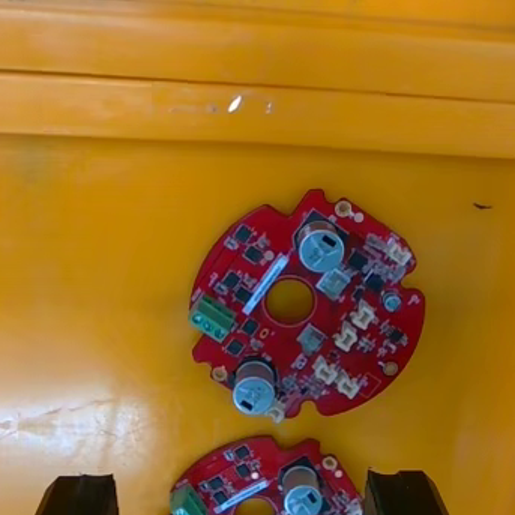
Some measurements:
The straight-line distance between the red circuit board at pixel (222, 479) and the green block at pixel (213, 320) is 8.9 centimeters.
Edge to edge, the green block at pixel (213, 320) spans 1.7 centimeters.
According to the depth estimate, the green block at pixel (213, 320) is 22.1 centimeters from the camera.
